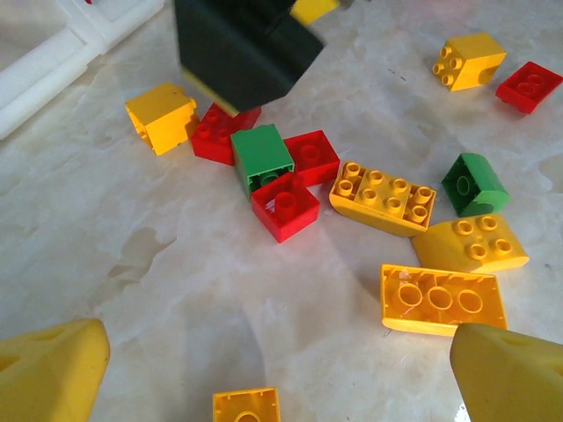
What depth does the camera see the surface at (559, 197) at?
~24.5 cm
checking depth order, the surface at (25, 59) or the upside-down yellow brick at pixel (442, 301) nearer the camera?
The upside-down yellow brick at pixel (442, 301)
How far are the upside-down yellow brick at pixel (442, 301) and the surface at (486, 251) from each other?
~4.2 cm
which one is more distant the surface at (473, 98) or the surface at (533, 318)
The surface at (473, 98)
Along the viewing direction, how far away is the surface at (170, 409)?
~17.5 cm
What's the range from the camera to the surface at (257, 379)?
~18.3 cm
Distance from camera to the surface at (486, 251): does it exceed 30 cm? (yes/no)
No
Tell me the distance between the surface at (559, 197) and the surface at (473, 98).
~10.9 cm
